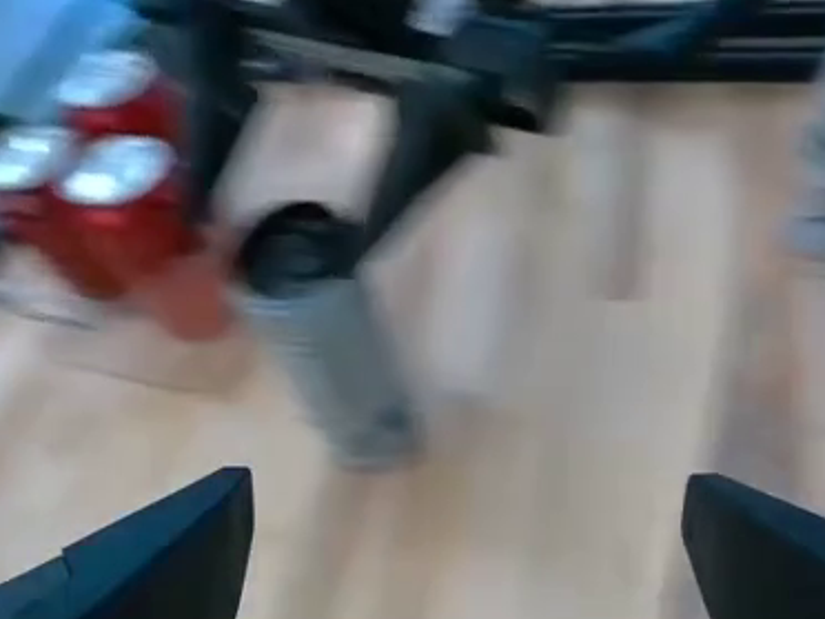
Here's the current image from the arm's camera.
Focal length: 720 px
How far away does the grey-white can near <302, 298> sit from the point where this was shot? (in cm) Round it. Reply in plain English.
The z-distance from the camera to the grey-white can near <302, 298> is 28 cm.

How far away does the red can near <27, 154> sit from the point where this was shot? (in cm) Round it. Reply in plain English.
The z-distance from the camera to the red can near <27, 154> is 41 cm.

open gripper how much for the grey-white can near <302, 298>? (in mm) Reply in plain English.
The span of the grey-white can near <302, 298> from edge to edge is 49 mm.

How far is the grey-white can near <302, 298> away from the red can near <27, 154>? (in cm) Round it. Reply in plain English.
From the grey-white can near <302, 298> to the red can near <27, 154> it is 24 cm.

